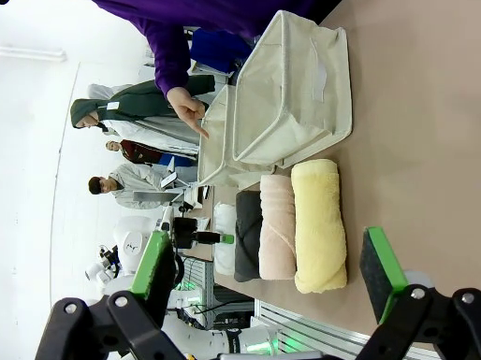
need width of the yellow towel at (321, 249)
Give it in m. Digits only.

0.074

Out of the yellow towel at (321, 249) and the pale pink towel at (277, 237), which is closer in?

yellow towel

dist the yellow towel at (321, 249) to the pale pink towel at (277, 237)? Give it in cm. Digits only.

16.3

